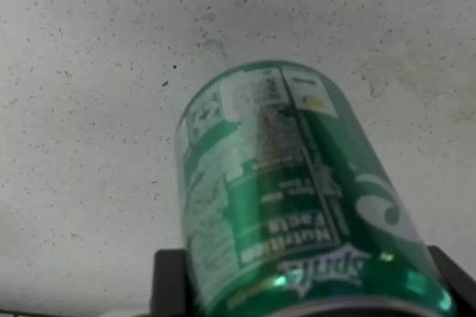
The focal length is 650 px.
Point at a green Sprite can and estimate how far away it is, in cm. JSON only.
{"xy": [325, 306], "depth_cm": 12.3}
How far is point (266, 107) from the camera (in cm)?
17.1
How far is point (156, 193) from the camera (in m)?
0.61
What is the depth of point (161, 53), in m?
0.52
